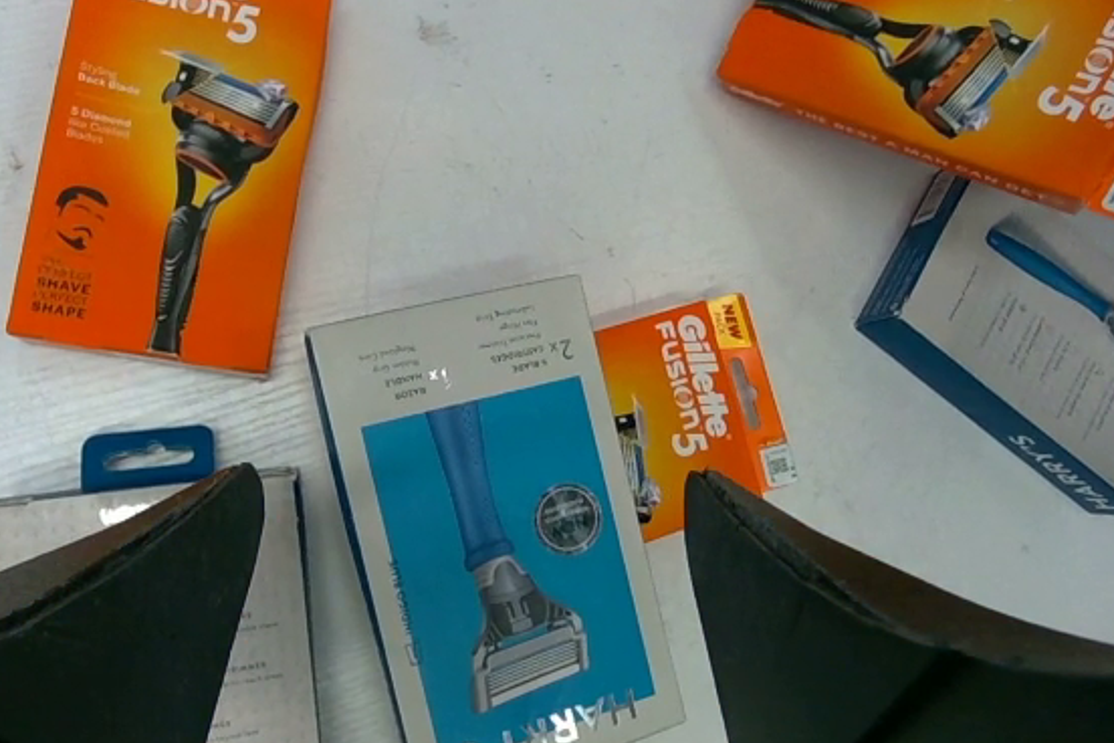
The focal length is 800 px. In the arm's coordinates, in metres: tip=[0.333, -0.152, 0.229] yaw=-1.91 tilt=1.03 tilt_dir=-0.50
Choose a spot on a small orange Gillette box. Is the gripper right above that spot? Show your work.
Small orange Gillette box: pixel (194, 53)
Where the gripper would land: (386, 485)
Error right in the image ≈ -0.081 m
Error up in the image ≈ 0.176 m
Image right, in the arm's axes = (cos(yaw), sin(yaw)) = (cos(-1.91), sin(-1.91)) = (-0.333, -0.943)
Image up, in the arm's axes = (-sin(yaw), cos(yaw)) = (0.943, -0.333)
Move = error right · image right + error up · image up = -0.081 · (-0.333, -0.943) + 0.176 · (0.943, -0.333) = (0.193, 0.018) m
New position = tip + move = (0.333, -0.152) + (0.193, 0.018) = (0.526, -0.134) m
Length of the move = √(0.193² + 0.018²) = 0.194 m
Lined up (within 0.02 m)? 0.194 ≥ 0.02, so no
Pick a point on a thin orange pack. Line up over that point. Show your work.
Thin orange pack: pixel (689, 382)
Where the gripper would land: (386, 485)
Error right in the image ≈ 0.144 m
Error up in the image ≈ 0.050 m
Image right, in the arm's axes = (cos(yaw), sin(yaw)) = (cos(-1.91), sin(-1.91)) = (-0.333, -0.943)
Image up, in the arm's axes = (-sin(yaw), cos(yaw)) = (0.943, -0.333)
Move = error right · image right + error up · image up = 0.144 · (-0.333, -0.943) + 0.050 · (0.943, -0.333) = (-0.001, -0.152) m
New position = tip + move = (0.333, -0.152) + (-0.001, -0.152) = (0.332, -0.304) m
Length of the move = √((-0.001)² + (-0.152)²) = 0.152 m
Lined up already (within 0.02 m)? 0.152 ≥ 0.02, so no
